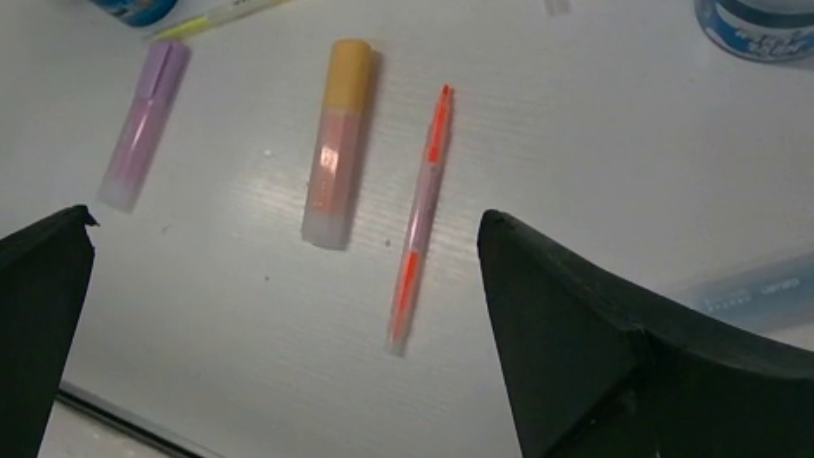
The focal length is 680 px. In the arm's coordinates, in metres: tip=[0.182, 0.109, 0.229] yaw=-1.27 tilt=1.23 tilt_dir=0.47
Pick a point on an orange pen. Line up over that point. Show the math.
Orange pen: pixel (422, 213)
Where the gripper would land: (487, 301)
Error right in the image ≈ -0.030 m
Error up in the image ≈ 0.046 m
Image right, in the arm's axes = (cos(yaw), sin(yaw)) = (cos(-1.27), sin(-1.27)) = (0.296, -0.955)
Image up, in the arm's axes = (-sin(yaw), cos(yaw)) = (0.955, 0.296)
Move = error right × image right + error up × image up = -0.030 × (0.296, -0.955) + 0.046 × (0.955, 0.296) = (0.035, 0.042) m
Goal = tip + move = (0.182, 0.109) + (0.035, 0.042) = (0.217, 0.151) m
Length of the move = √(0.035² + 0.042²) = 0.055 m
Lined up to begin with (within 0.02 m)? 0.055 ≥ 0.02, so no
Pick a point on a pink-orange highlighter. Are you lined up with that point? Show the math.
Pink-orange highlighter: pixel (325, 222)
Where the gripper would land: (487, 301)
Error right in the image ≈ -0.083 m
Error up in the image ≈ 0.044 m
Image right, in the arm's axes = (cos(yaw), sin(yaw)) = (cos(-1.27), sin(-1.27)) = (0.296, -0.955)
Image up, in the arm's axes = (-sin(yaw), cos(yaw)) = (0.955, 0.296)
Move = error right × image right + error up × image up = -0.083 × (0.296, -0.955) + 0.044 × (0.955, 0.296) = (0.017, 0.092) m
Goal = tip + move = (0.182, 0.109) + (0.017, 0.092) = (0.199, 0.201) m
Length of the move = √(0.017² + 0.092²) = 0.094 m
Lined up (within 0.02 m)? 0.094 ≥ 0.02, so no
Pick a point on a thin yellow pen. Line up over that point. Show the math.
Thin yellow pen: pixel (253, 4)
Where the gripper would land: (487, 301)
Error right in the image ≈ -0.136 m
Error up in the image ≈ 0.193 m
Image right, in the arm's axes = (cos(yaw), sin(yaw)) = (cos(-1.27), sin(-1.27)) = (0.296, -0.955)
Image up, in the arm's axes = (-sin(yaw), cos(yaw)) = (0.955, 0.296)
Move = error right × image right + error up × image up = -0.136 × (0.296, -0.955) + 0.193 × (0.955, 0.296) = (0.144, 0.187) m
Goal = tip + move = (0.182, 0.109) + (0.144, 0.187) = (0.326, 0.296) m
Length of the move = √(0.144² + 0.187²) = 0.236 m
Lined up to begin with (within 0.02 m)? 0.236 ≥ 0.02, so no
